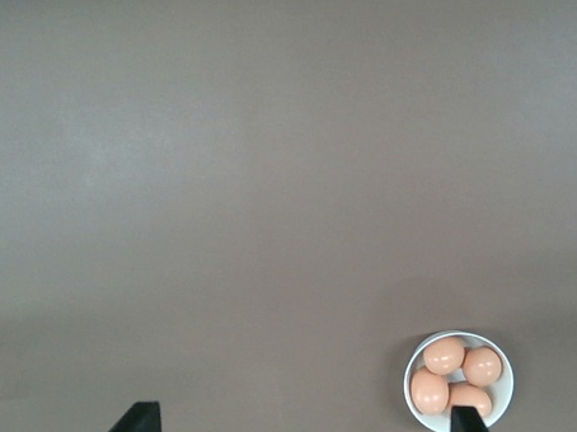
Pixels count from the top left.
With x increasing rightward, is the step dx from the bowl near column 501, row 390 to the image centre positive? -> no
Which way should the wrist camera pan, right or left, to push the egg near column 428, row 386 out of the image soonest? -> left
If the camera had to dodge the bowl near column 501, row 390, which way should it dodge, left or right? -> left
